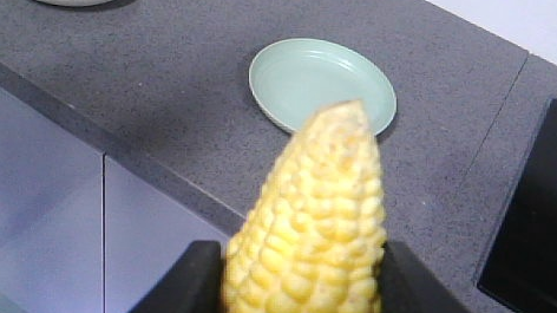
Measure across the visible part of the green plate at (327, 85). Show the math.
Actual size ≈ 19.6 cm
Edges: (249, 83), (391, 87)
Apparent size = √((391 − 249)² + (87 − 83)²) = 142 px
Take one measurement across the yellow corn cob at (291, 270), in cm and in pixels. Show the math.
Actual size ≈ 3.0 cm
Edges: (225, 269), (375, 273)
Apparent size = √((375 − 225)² + (273 − 269)²) = 150 px
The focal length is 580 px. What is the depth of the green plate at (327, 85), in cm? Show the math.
Depth = focal length × actual size / apparent size = 580 × 19.6 / 142 = 80.1 cm
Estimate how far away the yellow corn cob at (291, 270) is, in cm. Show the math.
Depth = focal length × actual size / apparent size = 580 × 3.0 / 150 = 11.6 cm
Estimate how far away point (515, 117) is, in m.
0.848
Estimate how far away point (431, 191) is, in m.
0.705
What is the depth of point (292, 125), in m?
0.704
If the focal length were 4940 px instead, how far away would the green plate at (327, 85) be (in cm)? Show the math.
Depth = focal length × actual size / apparent size = 4940 × 19.6 / 142 = 681.9 cm
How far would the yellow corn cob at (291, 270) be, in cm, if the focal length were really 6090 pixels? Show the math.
Depth = focal length × actual size / apparent size = 6090 × 3.0 / 150 = 121.8 cm
